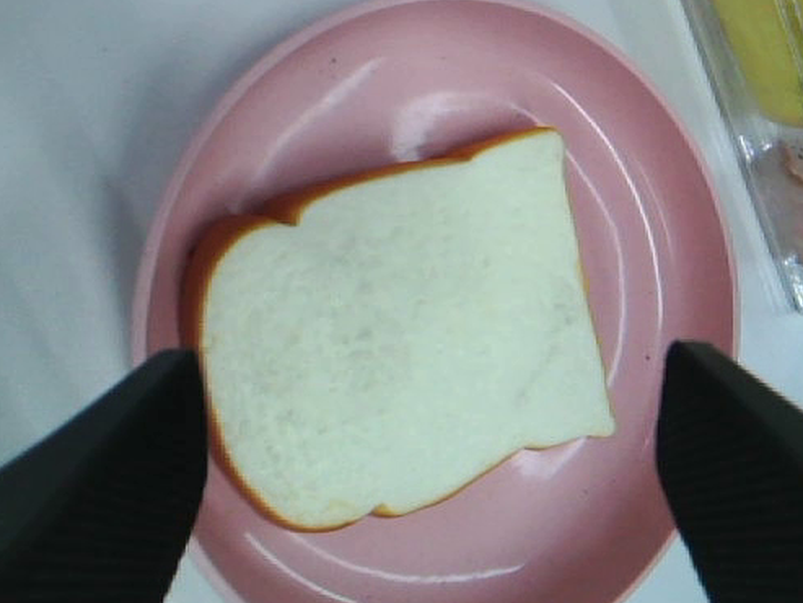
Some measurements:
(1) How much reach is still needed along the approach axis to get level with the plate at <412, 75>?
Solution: 15.7 cm.
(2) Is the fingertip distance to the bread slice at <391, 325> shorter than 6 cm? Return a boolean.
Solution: False
